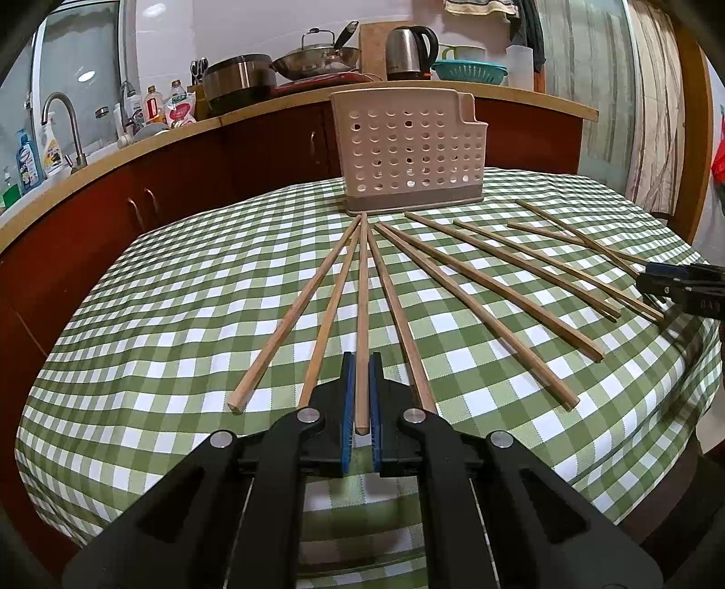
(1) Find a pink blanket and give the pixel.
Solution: There isn't a pink blanket in this view.
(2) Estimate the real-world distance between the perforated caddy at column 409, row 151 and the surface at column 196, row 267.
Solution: 26.6 centimeters
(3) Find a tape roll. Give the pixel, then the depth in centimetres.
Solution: I can't find the tape roll in this picture.
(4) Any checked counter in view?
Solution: Yes
